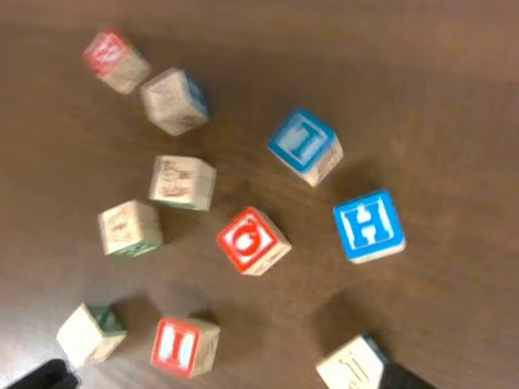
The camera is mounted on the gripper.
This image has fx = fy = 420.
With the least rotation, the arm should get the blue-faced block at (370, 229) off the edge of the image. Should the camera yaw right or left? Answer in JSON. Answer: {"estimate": "left"}
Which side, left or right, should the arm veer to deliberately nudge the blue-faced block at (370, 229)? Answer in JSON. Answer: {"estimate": "right"}
